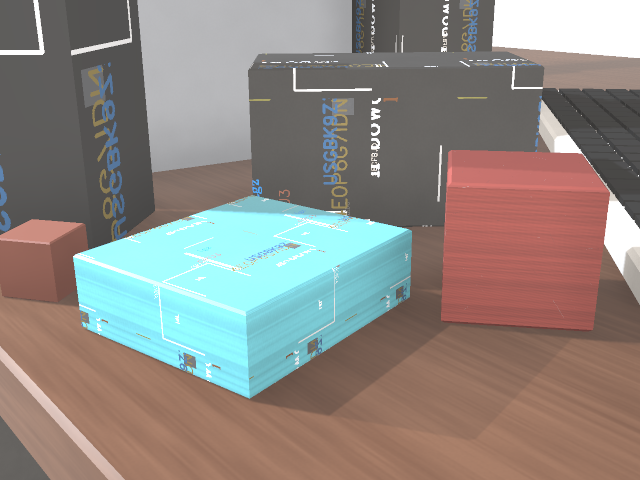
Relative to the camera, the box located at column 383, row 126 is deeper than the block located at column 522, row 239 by 94 mm.
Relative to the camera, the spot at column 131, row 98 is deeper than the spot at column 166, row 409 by 135 mm.
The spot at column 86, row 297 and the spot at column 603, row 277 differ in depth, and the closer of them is the spot at column 86, row 297.
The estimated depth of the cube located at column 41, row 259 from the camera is 266 mm.
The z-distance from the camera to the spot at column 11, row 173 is 304 mm.
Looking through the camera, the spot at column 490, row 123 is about 333 mm away.
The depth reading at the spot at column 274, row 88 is 326 mm.
